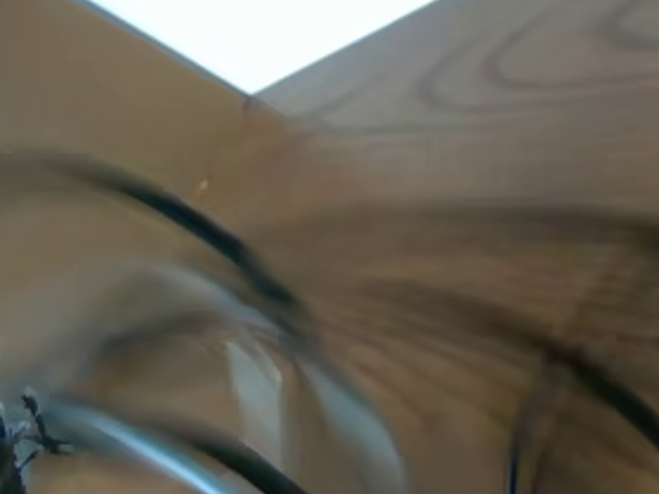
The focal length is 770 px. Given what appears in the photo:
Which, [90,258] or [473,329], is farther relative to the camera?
[90,258]

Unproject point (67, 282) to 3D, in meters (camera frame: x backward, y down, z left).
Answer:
(-0.979, 0.042, 0.322)

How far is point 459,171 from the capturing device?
0.499 m

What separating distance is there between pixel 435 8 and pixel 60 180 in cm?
55.5

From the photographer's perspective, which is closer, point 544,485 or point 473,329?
point 544,485

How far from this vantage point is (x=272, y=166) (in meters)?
0.834

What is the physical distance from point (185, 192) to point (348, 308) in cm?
55.4

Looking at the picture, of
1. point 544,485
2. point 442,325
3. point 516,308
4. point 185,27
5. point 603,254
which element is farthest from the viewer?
point 185,27

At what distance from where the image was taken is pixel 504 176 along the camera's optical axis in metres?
0.451

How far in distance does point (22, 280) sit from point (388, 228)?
59.0cm

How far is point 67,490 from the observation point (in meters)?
0.951

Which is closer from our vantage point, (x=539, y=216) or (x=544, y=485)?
(x=544, y=485)

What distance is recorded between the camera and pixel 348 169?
2.156 feet

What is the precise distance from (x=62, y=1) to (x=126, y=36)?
3.43 inches

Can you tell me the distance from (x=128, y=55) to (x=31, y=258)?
0.942 ft

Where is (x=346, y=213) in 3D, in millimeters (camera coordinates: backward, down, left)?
(-622, -28, -15)

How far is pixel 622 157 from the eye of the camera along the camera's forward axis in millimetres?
370

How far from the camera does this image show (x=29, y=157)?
965mm

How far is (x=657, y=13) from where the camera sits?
392 millimetres

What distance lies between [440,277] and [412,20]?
31.7 centimetres

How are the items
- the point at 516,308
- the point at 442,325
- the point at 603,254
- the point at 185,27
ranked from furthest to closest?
the point at 185,27 > the point at 442,325 > the point at 516,308 > the point at 603,254

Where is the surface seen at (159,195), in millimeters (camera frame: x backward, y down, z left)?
(-1032, -70, 223)

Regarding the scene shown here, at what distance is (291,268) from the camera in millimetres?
669
